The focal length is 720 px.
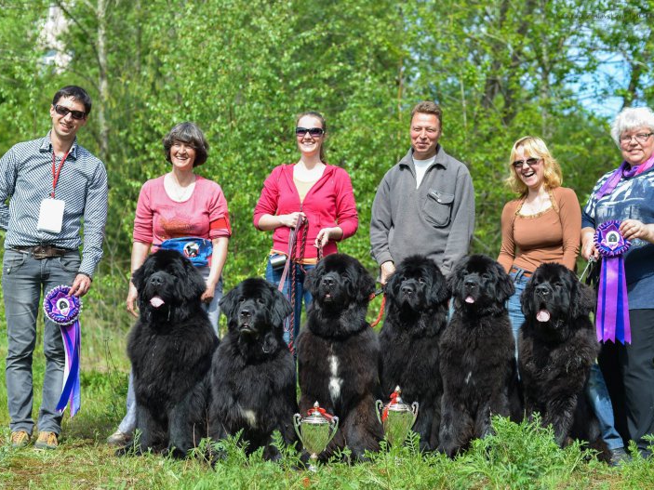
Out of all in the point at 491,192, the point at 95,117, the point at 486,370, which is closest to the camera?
the point at 486,370

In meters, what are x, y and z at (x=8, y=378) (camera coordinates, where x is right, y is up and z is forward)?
(-2.28, -0.96, 5.19)

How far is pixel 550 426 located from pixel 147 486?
242 cm

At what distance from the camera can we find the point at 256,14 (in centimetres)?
1275

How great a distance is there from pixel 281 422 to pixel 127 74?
13202 millimetres

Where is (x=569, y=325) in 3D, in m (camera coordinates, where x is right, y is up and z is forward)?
(1.61, -0.54, 4.71)

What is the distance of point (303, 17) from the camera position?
18.5 meters

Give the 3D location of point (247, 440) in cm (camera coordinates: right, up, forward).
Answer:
(-52, -128, 469)

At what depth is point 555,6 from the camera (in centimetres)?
1360

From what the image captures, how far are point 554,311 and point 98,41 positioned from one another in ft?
54.8

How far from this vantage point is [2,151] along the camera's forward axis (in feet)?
76.7

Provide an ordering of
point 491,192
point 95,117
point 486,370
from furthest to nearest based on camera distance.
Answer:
1. point 95,117
2. point 491,192
3. point 486,370

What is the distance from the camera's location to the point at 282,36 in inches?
467

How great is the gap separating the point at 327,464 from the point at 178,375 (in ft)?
3.84

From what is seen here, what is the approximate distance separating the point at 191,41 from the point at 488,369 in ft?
28.4

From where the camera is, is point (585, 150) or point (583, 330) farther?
point (585, 150)

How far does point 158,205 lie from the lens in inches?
210

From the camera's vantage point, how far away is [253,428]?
15.2ft

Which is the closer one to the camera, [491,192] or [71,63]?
[491,192]

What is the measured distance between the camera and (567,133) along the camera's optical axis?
14.7m

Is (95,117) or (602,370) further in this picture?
(95,117)

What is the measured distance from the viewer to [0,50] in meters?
17.3

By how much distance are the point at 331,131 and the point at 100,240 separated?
958 centimetres
